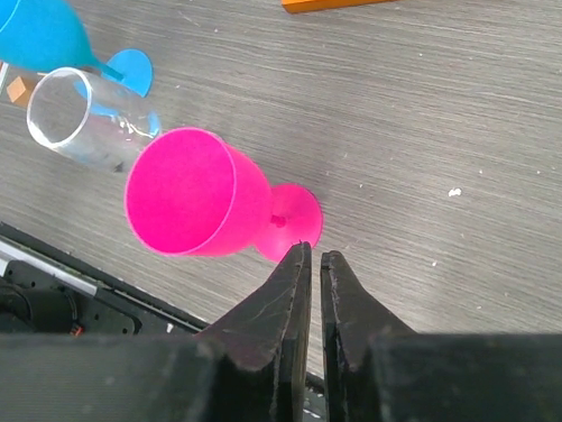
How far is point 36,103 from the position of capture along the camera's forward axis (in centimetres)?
36.3

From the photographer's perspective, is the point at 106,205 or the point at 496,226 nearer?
the point at 496,226

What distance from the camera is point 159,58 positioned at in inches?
21.83

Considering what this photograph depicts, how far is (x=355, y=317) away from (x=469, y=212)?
335 mm

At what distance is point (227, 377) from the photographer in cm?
4.3

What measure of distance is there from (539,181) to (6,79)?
0.674 meters

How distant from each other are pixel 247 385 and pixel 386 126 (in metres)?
0.410

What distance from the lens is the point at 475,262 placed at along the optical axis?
38.6cm

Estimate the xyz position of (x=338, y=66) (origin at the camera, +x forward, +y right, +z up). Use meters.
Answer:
(0.461, 0.056, 0.138)

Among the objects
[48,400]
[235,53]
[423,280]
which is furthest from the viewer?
[235,53]

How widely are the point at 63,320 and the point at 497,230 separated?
0.429 m

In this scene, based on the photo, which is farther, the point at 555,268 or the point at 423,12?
the point at 423,12

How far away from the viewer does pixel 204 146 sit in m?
0.335

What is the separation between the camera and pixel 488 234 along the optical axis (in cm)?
38.4

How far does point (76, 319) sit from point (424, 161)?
39.3cm

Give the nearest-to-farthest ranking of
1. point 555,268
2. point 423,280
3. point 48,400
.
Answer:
point 48,400 → point 555,268 → point 423,280

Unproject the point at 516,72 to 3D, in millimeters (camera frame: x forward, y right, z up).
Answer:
(392, 200, 117)

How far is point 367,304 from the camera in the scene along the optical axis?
0.097m

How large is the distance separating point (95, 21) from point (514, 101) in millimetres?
491

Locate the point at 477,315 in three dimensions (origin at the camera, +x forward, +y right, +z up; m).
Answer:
(0.379, 0.159, -0.085)

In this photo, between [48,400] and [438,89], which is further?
[438,89]

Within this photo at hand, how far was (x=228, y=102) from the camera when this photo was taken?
508mm

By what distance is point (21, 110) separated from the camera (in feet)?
2.086
